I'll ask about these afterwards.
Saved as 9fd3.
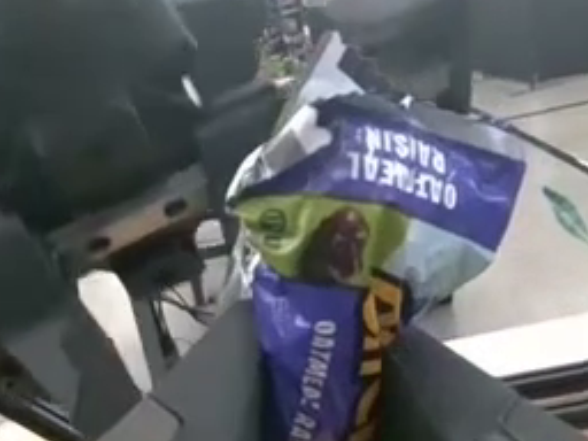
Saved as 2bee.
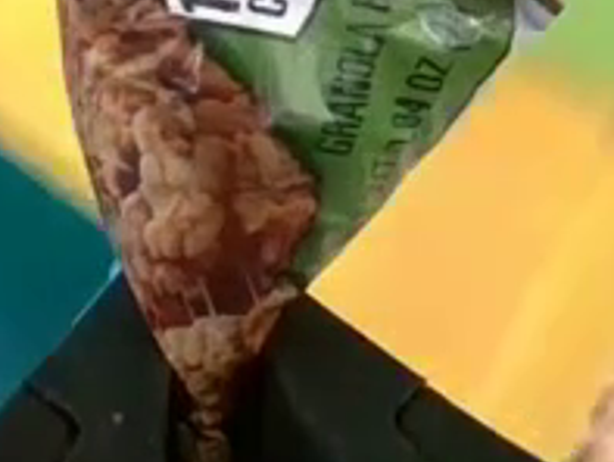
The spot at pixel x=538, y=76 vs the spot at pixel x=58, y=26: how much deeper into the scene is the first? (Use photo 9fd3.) The depth of the spot at pixel x=538, y=76 minus the depth of the spot at pixel x=58, y=26 comes out to 522.7 centimetres.
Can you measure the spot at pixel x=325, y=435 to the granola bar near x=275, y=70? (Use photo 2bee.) The spot at pixel x=325, y=435 and the granola bar near x=275, y=70 are 2.7 centimetres apart.
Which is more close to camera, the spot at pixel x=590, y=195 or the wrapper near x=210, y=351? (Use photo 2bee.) Comparing how far the spot at pixel x=590, y=195 and the wrapper near x=210, y=351 are from the camera, the nearer is the wrapper near x=210, y=351.
